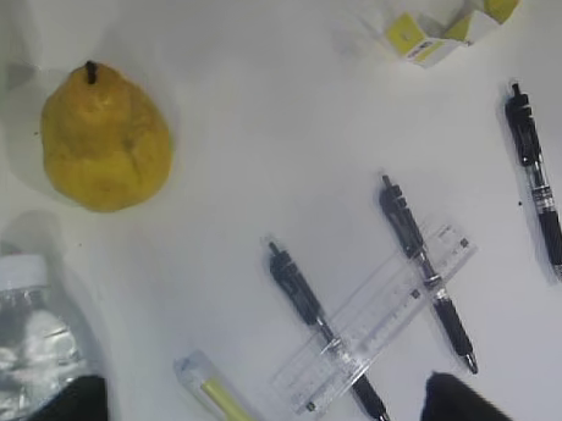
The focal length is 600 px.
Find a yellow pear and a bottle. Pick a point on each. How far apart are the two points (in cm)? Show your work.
Yellow pear: at (105, 134), depth ≈ 28.7 cm
Bottle: at (29, 354), depth ≈ 30.0 cm
Difference in the image plane ≈ 11.4 cm
Depth difference = 30.0 - 28.7 = 1.3 cm
Distance = √(difference in the image plane² + depth difference²) = √(11.4² + 1.3²) = 11.5 cm
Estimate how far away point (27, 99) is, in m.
0.349
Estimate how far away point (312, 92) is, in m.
0.393
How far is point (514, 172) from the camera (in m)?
0.428
